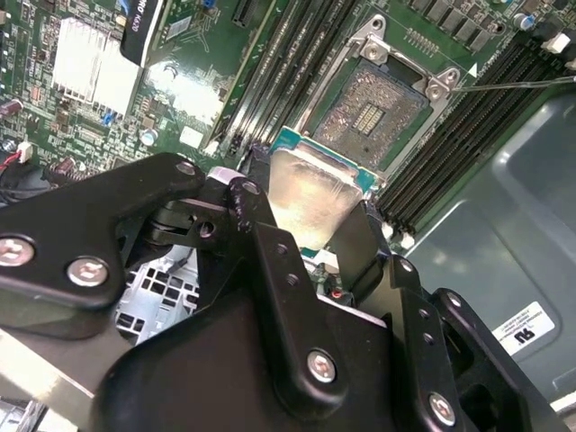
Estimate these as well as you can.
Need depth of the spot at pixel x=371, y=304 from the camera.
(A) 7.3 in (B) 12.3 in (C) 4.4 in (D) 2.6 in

C

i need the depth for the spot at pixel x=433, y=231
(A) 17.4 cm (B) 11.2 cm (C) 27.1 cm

C

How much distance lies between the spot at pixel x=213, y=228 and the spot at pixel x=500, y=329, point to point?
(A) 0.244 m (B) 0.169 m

B

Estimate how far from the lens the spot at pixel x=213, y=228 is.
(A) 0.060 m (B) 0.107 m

B

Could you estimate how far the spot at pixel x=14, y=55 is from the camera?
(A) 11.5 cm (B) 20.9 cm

B

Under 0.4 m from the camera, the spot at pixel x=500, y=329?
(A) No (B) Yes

B

